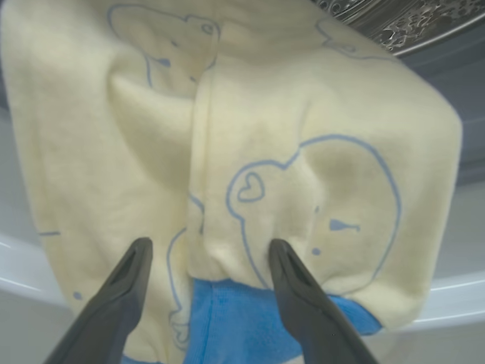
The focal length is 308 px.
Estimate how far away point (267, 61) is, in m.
0.11
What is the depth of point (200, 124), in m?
0.09
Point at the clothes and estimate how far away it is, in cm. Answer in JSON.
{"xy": [248, 143], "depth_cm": 9.0}
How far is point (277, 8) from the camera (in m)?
0.15
